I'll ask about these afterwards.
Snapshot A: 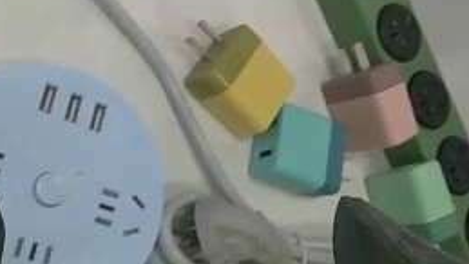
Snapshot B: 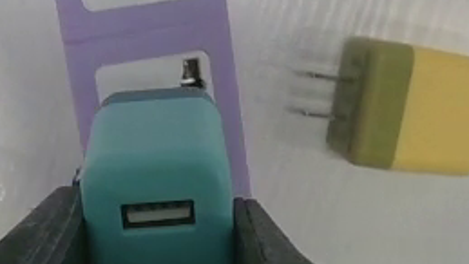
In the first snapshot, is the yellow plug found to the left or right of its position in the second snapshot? left
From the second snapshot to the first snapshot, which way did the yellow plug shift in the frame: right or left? left
